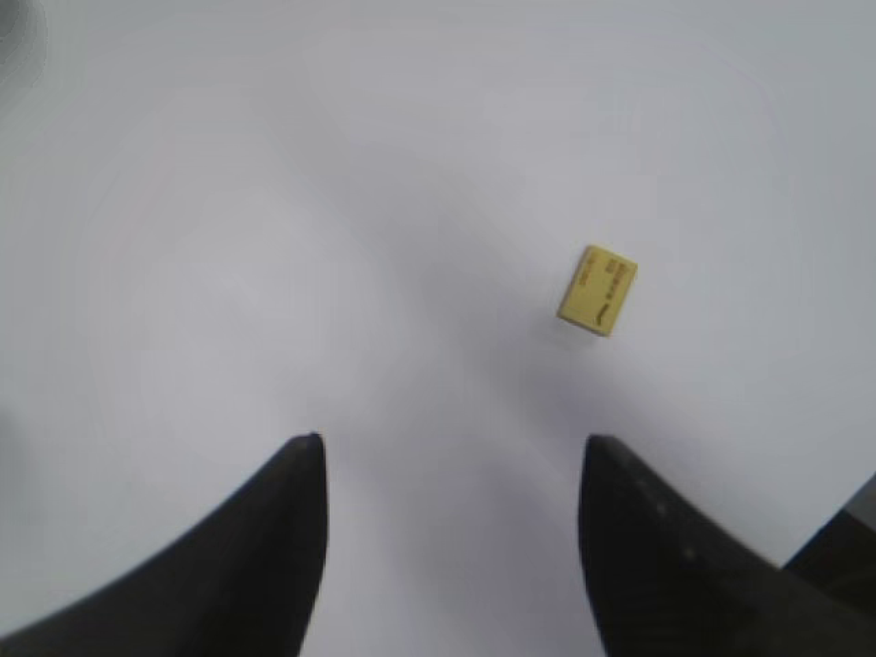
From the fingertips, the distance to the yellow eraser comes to 7 inches.
